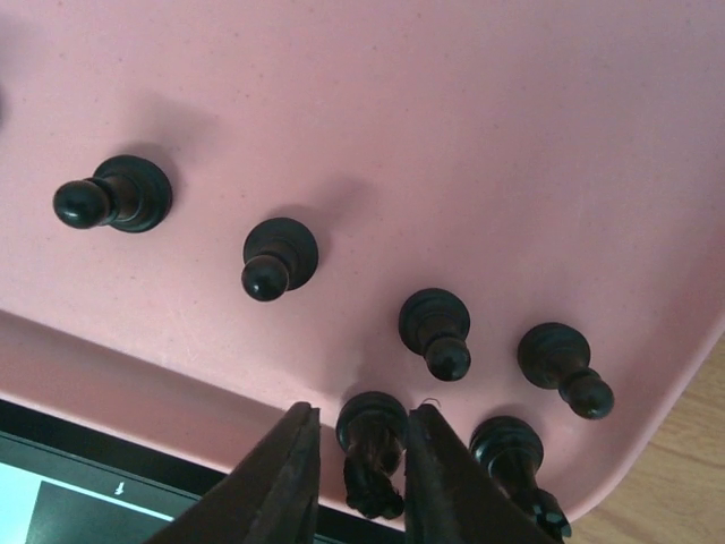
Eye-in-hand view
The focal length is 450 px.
Question: Give me the range from the camera to the black knight seen at (373, 453). In m, please.
Answer: 0.089

Question: what's the real distance the surface at (239, 139) to the surface at (33, 104)
In m, please.
Answer: 0.042

Question: Depth estimate for the tray seen at (453, 91), please. In m, please.
Answer: 0.089

Question: Work out how far the surface at (239, 139) is from the camera's viewpoint. In m, please.
Answer: 0.091

Question: Estimate how far from the lens the surface at (392, 85) is. In m, please.
Answer: 0.088

Question: Distance from the tray seen at (453, 91) to the black knight seen at (373, 453)? In m, please.
Answer: 0.074

Question: How far from the camera would you say the surface at (95, 325) is? In m, please.
Answer: 0.102

